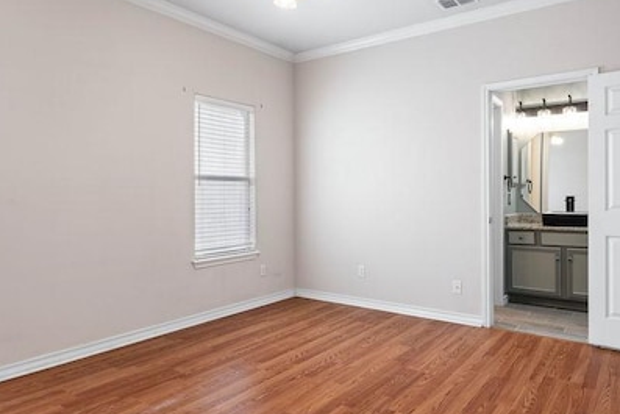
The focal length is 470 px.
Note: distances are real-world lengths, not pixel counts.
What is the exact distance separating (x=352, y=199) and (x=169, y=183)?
198cm

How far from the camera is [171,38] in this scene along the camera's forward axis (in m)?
3.96

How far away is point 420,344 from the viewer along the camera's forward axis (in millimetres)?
3777

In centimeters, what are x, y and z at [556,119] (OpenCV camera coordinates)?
(302, -108, 588)

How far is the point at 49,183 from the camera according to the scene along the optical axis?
3.11 m

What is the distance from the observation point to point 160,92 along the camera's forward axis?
3.86 m

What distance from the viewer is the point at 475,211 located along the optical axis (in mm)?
4268

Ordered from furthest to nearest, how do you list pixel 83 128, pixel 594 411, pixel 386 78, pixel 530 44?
1. pixel 386 78
2. pixel 530 44
3. pixel 83 128
4. pixel 594 411

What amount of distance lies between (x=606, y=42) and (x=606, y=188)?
3.69 ft

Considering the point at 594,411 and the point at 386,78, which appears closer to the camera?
the point at 594,411

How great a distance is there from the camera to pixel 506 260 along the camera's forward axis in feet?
17.5

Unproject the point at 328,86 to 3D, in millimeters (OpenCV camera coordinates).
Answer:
(198, -1338, 5147)

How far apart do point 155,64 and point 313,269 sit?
9.10 feet

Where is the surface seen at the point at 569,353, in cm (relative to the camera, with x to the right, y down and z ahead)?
(191, 108, 358)

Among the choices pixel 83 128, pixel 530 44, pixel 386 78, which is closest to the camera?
pixel 83 128

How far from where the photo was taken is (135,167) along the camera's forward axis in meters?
3.67

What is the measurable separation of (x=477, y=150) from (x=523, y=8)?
1.24 meters

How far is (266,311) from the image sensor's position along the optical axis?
4732 millimetres

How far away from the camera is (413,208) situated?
4.63 metres

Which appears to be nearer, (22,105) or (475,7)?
(22,105)

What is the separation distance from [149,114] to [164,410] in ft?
7.54

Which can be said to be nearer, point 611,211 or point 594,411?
point 594,411

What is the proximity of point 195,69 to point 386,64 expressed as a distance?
6.28 feet
